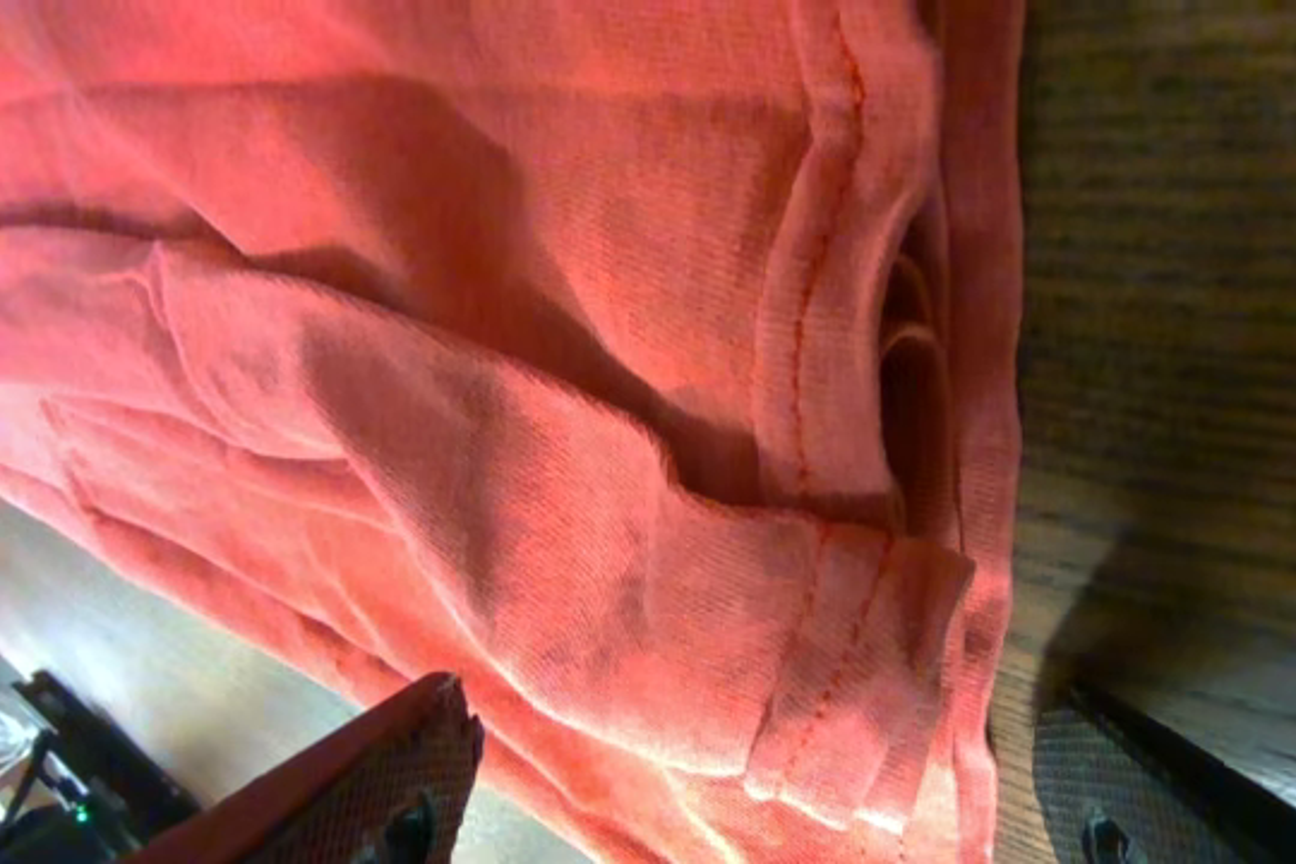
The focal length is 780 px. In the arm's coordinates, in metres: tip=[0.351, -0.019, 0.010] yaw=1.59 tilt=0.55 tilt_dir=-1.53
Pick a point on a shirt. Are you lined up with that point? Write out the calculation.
Shirt: at (478, 361)
Going straight down, the gripper lands at: (754, 715)
Gap right in the picture ≈ -0.044 m
Gap up in the picture ≈ 0.037 m
Picture right, in the arm's axes = (cos(yaw), sin(yaw)) = (cos(1.59), sin(1.59)) = (-0.019, 1.000)
Picture up, in the arm's axes = (-sin(yaw), cos(yaw)) = (-1.000, -0.019)
Move = gap right * picture right + gap up * picture up = -0.044 * (-0.019, 1.000) + 0.037 * (-1.000, -0.019) = (-0.036, -0.045) m
New position = tip + move = (0.351, -0.019) + (-0.036, -0.045) = (0.315, -0.064) m
Length of the move = sqrt((-0.036)^2 + (-0.045)^2) = 0.058 m
Lined up (within 0.02 m)? 0.058 >= 0.02, so no
